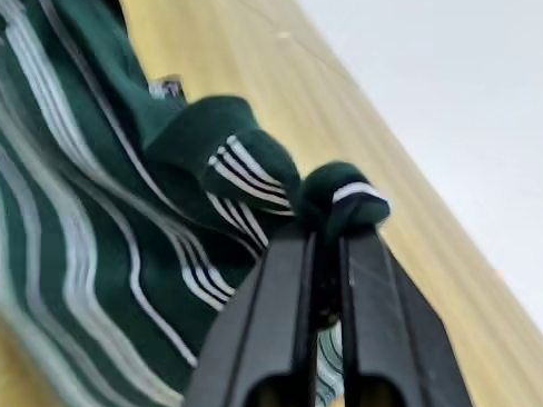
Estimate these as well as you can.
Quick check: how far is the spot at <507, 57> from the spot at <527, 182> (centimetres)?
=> 22.7
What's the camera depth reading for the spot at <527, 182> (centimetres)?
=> 56.7
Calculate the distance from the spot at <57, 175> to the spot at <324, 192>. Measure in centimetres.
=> 18.8
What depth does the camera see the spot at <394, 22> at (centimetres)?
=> 66.4
